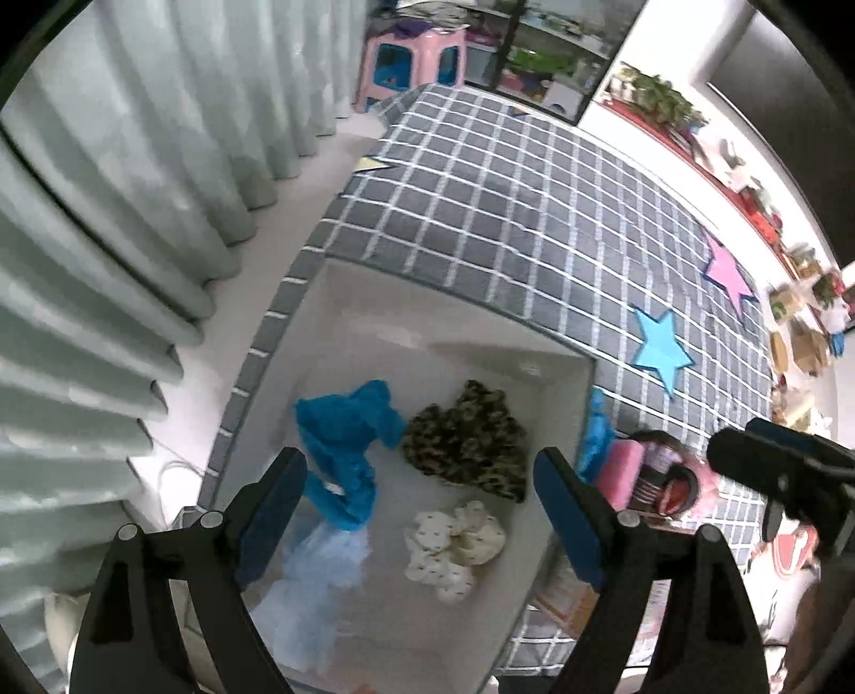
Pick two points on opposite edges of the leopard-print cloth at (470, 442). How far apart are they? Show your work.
Physical size ≈ 8.1 cm
Edge pixels: (458, 484), (487, 386)
Size in the image = sqrt((487 - 458)^2 + (484 - 386)^2) = 102 px
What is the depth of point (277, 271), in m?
0.874
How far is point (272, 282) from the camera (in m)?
0.865
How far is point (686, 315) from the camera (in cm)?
35.1
